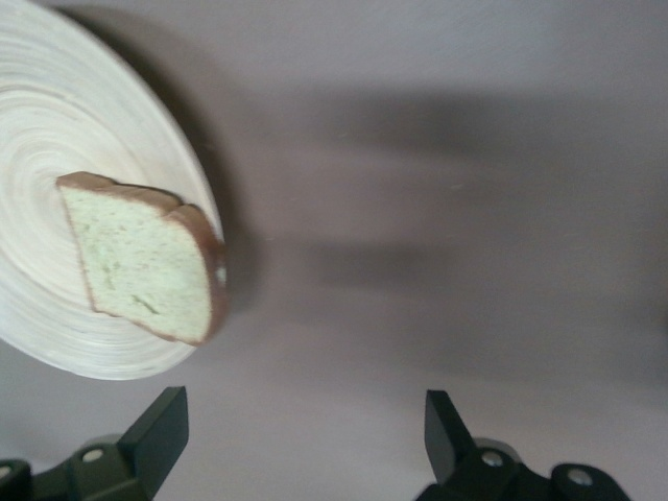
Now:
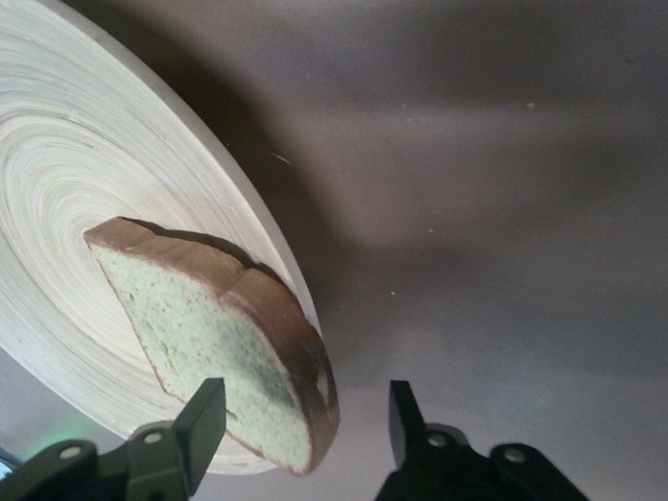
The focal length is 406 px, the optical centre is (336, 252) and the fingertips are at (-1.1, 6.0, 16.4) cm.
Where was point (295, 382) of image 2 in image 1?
[207, 266]
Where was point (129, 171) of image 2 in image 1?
[102, 139]
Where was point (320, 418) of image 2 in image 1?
[217, 297]
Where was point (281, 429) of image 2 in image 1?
[192, 308]
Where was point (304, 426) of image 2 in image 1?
[208, 299]
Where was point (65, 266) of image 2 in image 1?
[16, 209]
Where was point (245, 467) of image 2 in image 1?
[153, 369]
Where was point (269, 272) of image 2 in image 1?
[196, 208]
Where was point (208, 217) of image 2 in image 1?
[157, 175]
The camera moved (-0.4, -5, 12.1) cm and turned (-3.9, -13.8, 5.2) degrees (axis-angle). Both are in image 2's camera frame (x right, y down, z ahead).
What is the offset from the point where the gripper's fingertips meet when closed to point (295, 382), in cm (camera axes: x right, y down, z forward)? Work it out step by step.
Match in image 1: (207, 266)
Lens distortion: small
Corrected for the turn = (207, 266) rotated by (3.9, 13.8, -5.2) degrees = (309, 245)
Parallax in y = 245 - 382 = -137 px
Pixels from centre = 245 - 252 = -7 px
Depth = (focal length * move down - pixels from centre * move ahead) / parallax = (406 * (-5) - (-7) * 12.1) / (-137) = (-2030 - (-84.7)) / (-137) = -1945.3 / (-137) = 14.2 cm
Right of the camera = (x - centre x) * depth / focal length = (295 - 336) * 14.2 / 406 = -1.4 cm
Down from the camera = (y - centre y) * depth / focal length = (382 - 252) * 14.2 / 406 = 4.5 cm
From the fingertips = (right, down, depth) - fingertips = (-1.4, 4.5, 14.2) - (-1.1, 6.0, 16.4) = (-0.3, -1.5, -2.2) cm
Would the fingertips close on that exact spot? maybe
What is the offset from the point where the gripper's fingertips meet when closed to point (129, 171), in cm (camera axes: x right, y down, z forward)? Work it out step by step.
Match in image 1: (102, 139)
Lens distortion: small
Corrected for the turn = (102, 139) rotated by (3.9, 13.8, -5.2) degrees = (206, 138)
Parallax in x = 206 - 129 = 77 px
Pixels from centre = 206 - 336 = -130 px
Depth = (focal length * move right - pixels from centre * move ahead) / parallax = (406 * (-0.4) - (-130) * 12.1) / 77 = (-162.4 - (-1573)) / 77 = 1410.6 / 77 = 18.3 cm
Right of the camera = (x - centre x) * depth / focal length = (129 - 336) * 18.3 / 406 = -9.3 cm
Down from the camera = (y - centre y) * depth / focal length = (171 - 252) * 18.3 / 406 = -3.7 cm
From the fingertips = (right, down, depth) - fingertips = (-9.3, -3.7, 18.3) - (-1.1, 6.0, 16.4) = (-8.2, -9.7, 1.9) cm
Would the fingertips close on that exact spot? no
